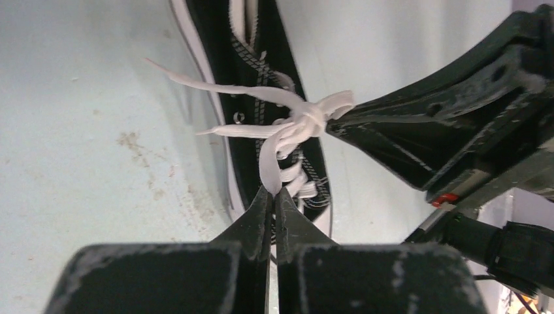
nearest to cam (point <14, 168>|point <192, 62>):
point <14, 168>
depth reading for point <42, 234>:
156 millimeters
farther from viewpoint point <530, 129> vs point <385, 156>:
point <385, 156>
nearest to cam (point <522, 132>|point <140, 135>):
point <522, 132>
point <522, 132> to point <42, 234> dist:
252 millimeters
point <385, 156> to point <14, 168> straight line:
218 millimeters
